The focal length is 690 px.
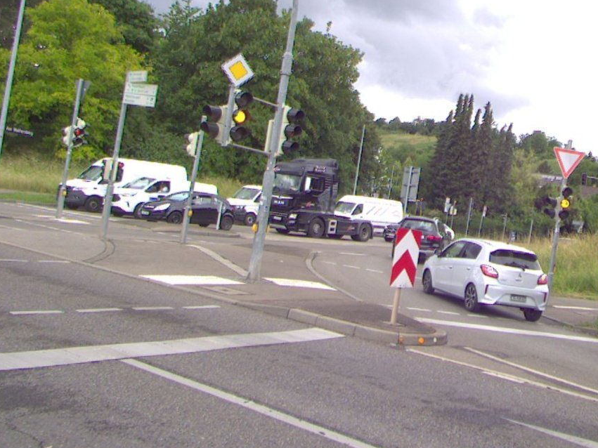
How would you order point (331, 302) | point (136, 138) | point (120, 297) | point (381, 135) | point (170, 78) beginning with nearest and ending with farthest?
point (120, 297) → point (331, 302) → point (136, 138) → point (170, 78) → point (381, 135)

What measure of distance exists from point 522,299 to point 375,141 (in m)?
59.5

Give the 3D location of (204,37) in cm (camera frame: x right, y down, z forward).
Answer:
(-749, -1499, 6084)

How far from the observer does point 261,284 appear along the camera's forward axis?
1265 centimetres

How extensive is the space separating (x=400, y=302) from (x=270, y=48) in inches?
1882

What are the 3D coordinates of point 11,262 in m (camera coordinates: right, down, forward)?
(-4.32, 0.58, 11.97)

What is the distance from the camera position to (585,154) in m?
16.7

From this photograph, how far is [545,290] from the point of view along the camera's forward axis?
1323 centimetres

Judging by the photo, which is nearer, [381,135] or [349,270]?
[349,270]

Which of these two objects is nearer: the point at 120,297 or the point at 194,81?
the point at 120,297

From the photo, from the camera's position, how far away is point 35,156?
51.7 meters

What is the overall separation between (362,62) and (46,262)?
2121 inches

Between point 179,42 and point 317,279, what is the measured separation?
2168 inches

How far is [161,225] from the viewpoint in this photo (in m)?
26.6

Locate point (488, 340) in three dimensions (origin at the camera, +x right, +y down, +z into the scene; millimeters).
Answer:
(2722, 1633, 9725)

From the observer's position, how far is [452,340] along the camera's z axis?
9166 millimetres

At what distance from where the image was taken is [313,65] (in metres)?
59.1

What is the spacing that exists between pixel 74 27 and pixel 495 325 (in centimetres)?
4777

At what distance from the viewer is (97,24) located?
2083 inches

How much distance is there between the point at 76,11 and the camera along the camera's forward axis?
2050 inches

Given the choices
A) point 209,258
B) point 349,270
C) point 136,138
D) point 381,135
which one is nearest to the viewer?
point 209,258

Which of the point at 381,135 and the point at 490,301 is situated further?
the point at 381,135

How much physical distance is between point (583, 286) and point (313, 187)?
16036 mm
